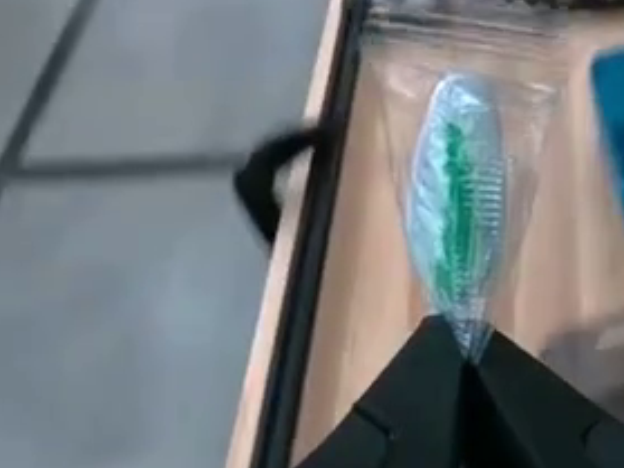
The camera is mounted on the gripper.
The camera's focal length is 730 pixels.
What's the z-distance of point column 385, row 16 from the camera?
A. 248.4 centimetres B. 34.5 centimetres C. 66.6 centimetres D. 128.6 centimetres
C.
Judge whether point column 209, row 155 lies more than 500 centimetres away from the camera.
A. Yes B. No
B.
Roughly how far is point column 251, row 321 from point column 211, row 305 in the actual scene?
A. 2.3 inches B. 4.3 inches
B.
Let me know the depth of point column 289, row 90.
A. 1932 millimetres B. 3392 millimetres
A.
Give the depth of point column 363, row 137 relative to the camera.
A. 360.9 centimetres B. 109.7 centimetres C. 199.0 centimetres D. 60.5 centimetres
D.
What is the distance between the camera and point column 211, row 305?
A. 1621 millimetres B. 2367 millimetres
A.
